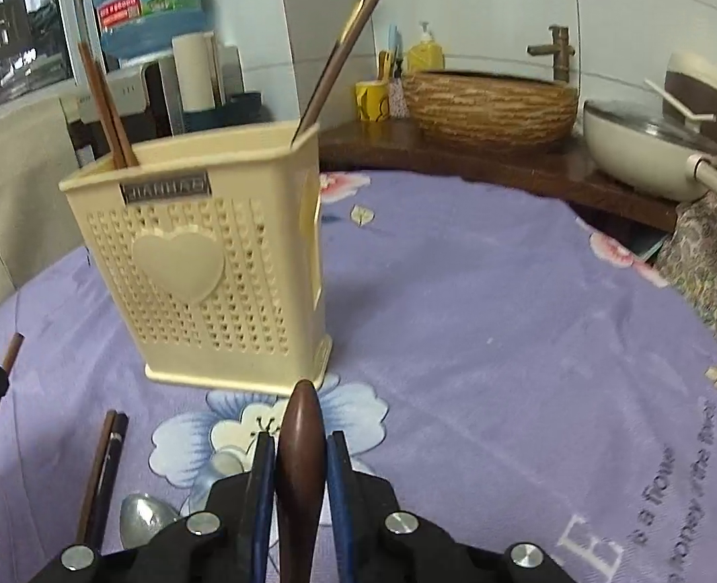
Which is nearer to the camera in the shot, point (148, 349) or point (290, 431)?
point (290, 431)

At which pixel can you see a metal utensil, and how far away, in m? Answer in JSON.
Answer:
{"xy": [340, 50], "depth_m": 0.207}

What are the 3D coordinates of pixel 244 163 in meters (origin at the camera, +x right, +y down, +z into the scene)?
(-0.049, -0.058, 0.173)

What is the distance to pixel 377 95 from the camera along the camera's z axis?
40.59 inches

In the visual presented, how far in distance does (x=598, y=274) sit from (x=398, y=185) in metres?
0.308

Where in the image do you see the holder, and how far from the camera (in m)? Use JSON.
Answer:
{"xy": [198, 279], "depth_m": 0.214}

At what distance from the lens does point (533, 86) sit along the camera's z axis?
2.099 feet

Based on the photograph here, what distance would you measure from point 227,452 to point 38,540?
13.6cm

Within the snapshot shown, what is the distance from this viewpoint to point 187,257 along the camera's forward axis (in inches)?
8.08

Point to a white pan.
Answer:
[656, 145]

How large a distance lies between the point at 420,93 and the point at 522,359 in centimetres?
64.1

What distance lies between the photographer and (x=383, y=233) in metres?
0.448

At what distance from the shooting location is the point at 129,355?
0.965 feet

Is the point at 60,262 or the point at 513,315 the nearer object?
the point at 513,315

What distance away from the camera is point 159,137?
758mm

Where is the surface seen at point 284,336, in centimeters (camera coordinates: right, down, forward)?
(-4.3, 2.6, 23.4)

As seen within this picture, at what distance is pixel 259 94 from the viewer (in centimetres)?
86.7

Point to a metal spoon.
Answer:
(148, 518)

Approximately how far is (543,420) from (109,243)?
0.911ft

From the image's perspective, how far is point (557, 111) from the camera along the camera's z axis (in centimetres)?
67.0

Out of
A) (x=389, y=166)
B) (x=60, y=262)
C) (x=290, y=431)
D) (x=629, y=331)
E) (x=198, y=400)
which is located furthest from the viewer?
(x=389, y=166)
